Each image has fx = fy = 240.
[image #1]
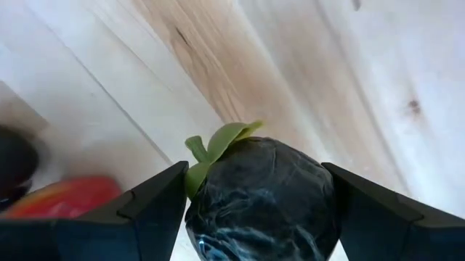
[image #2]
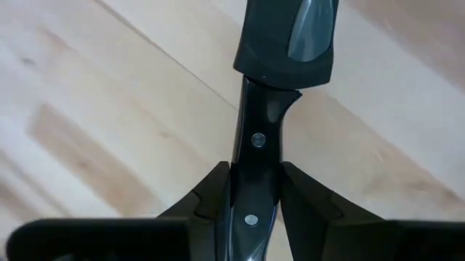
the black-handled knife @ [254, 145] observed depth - 9.3 cm.
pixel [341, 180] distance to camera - 15.2 cm.
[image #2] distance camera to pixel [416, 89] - 13.3 cm.
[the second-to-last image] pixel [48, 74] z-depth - 13.1 cm.
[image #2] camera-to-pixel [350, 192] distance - 15.2 cm.
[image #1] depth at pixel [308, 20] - 12.1 cm.
